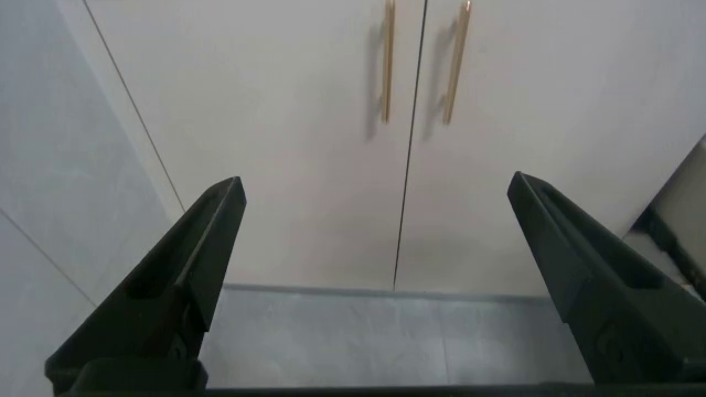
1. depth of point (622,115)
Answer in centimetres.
51.0
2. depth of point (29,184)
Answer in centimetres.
40.8
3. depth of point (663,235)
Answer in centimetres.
59.8
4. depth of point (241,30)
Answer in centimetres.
44.3
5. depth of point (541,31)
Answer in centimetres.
43.4
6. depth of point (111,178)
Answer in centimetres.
53.6
